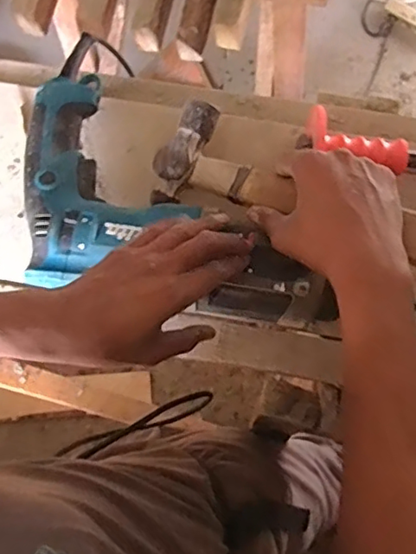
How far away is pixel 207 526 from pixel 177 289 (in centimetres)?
19.3

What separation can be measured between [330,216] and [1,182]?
35.6 cm

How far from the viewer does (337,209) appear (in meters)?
0.38

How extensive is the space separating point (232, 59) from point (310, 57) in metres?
0.23

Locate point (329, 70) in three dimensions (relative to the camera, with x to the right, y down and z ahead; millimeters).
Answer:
(350, -593, 1587)

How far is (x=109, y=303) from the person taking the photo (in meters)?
0.40

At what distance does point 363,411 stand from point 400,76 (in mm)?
1469

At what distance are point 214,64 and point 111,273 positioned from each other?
129.8 centimetres

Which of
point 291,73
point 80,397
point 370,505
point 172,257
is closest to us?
point 370,505

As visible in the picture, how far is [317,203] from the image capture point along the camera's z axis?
1.304 feet

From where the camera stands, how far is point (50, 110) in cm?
52.0

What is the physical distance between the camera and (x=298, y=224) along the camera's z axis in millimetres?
411

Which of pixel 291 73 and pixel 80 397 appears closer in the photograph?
pixel 80 397

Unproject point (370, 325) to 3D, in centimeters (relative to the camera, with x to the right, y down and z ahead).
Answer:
(10.5, 3.1, 36.1)

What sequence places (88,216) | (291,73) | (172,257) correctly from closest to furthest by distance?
(172,257) < (88,216) < (291,73)

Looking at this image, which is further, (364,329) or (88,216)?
(88,216)

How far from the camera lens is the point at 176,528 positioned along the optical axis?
403 mm

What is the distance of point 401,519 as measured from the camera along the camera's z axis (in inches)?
12.97

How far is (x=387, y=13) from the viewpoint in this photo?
160.1 cm

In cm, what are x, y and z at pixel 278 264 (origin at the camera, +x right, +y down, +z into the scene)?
(5.8, -1.0, 46.6)

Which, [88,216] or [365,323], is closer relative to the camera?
[365,323]

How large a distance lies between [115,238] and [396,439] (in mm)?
269

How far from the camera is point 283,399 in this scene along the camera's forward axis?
0.57 metres
